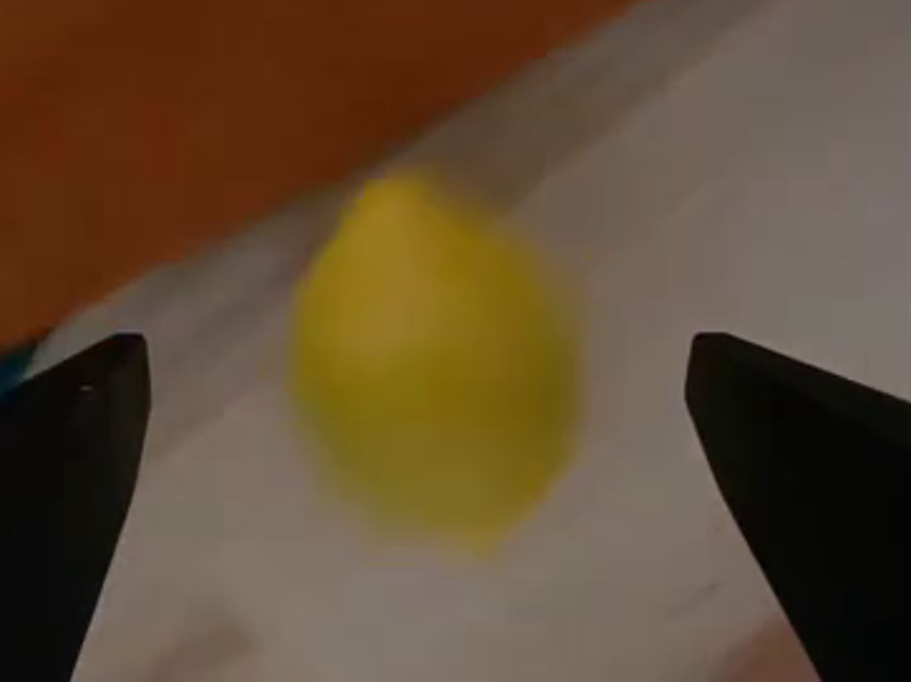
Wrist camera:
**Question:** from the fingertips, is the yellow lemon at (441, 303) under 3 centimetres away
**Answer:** Yes

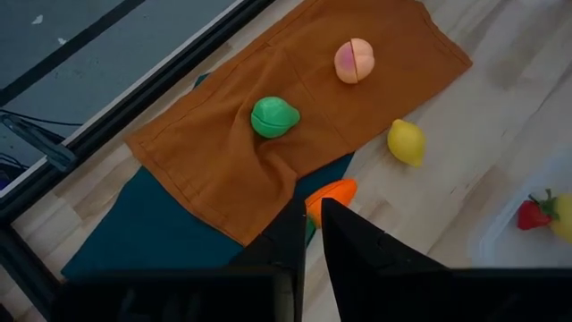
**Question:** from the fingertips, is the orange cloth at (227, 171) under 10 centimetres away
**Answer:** No

